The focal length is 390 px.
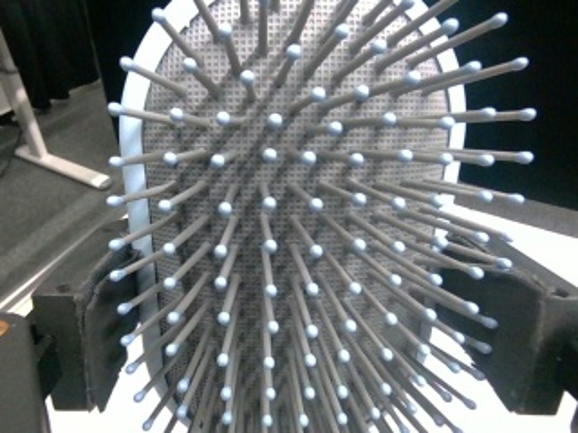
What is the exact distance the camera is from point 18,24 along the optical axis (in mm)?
1651

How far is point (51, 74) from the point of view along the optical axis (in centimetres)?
190.1

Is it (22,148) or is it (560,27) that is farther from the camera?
(22,148)

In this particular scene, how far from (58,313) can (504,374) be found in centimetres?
8.4

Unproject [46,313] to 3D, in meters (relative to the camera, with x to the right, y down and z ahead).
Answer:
(-0.042, 0.017, 0.063)

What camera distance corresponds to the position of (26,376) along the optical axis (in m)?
0.049

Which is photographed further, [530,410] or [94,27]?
[94,27]

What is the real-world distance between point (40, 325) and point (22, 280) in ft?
4.408

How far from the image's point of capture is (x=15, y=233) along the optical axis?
50.11 inches

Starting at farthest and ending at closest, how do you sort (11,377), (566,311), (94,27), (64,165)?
(64,165), (94,27), (566,311), (11,377)

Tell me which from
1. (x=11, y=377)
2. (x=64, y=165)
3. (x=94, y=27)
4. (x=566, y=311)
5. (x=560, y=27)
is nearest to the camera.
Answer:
(x=11, y=377)

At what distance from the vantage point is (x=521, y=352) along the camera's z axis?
7.6cm

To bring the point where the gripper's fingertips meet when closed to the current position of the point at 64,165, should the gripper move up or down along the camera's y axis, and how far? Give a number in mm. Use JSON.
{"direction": "up", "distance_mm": 220}

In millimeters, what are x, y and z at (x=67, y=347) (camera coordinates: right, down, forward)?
(-39, 23, 65)

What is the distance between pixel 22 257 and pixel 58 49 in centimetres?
123.9

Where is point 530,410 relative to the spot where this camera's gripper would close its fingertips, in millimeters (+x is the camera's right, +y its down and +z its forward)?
(46, 30, -35)

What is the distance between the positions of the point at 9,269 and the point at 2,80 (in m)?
0.715

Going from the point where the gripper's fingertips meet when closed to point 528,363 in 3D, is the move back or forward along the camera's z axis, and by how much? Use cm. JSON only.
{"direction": "back", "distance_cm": 3.8}

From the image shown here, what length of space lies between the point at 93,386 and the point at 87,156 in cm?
181.4

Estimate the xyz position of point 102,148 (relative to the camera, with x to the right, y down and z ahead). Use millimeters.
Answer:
(-845, -307, 1692)

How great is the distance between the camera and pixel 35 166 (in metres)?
1.561

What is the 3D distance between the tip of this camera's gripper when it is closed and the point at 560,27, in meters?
0.969

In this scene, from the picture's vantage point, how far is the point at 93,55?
6.888ft

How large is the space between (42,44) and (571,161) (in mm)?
2156

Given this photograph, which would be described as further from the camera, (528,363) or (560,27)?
(560,27)

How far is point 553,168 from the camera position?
99.1 cm

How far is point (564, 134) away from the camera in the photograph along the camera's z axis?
0.937m
